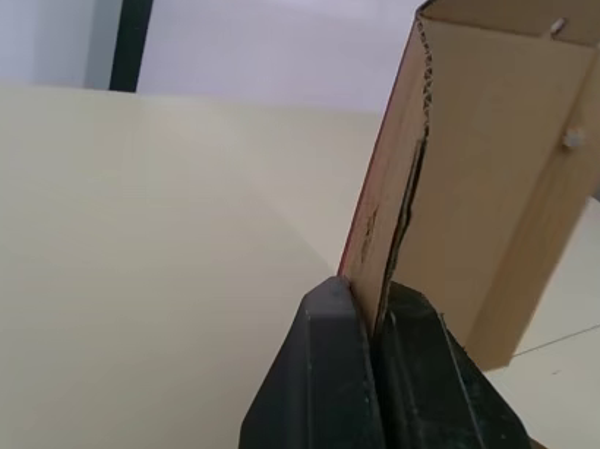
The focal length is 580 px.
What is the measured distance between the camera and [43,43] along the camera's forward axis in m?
0.735

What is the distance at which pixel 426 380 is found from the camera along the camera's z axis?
0.065m

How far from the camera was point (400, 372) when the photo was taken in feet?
0.218

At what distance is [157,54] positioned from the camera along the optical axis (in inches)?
32.00

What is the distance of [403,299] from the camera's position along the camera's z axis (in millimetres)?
78

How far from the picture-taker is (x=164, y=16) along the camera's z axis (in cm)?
78.7

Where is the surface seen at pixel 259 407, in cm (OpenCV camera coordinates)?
(-0.5, 2.1, 6.5)

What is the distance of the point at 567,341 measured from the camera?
1.524ft

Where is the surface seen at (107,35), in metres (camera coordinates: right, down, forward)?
(-0.254, -0.249, 0.763)

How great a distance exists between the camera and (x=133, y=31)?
2.493ft

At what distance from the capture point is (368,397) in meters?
0.063

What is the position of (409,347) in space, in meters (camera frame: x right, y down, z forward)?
(0.013, 0.015, 0.069)
